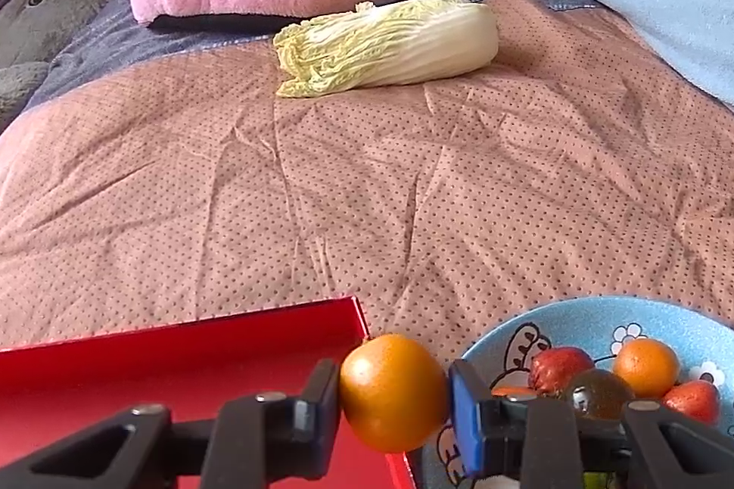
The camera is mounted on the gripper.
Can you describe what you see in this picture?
My gripper is holding an orange fruit between a red tray and a blue patterned bowl of fruit, with a napa cabbage lying further back on a pinkish dotted cloth.
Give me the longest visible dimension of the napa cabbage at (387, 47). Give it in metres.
Approximately 0.21 m.
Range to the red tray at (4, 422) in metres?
Approximately 0.26 m.
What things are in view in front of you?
An orange fruit, a red tray, a blue dish of small fruits, a cabbage and a dotted cloth.
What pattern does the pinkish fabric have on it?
Small dark dots.
